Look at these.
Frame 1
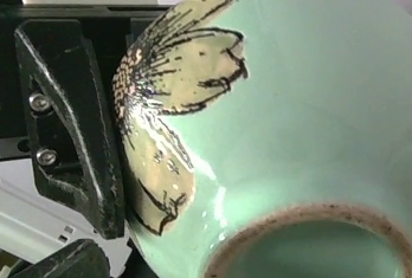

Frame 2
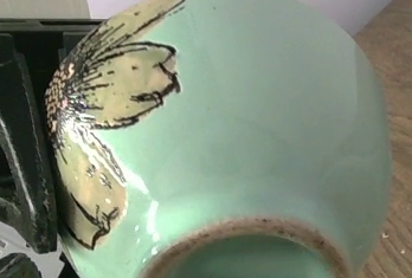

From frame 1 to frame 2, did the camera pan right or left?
right
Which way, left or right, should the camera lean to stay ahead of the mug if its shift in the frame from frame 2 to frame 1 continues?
right
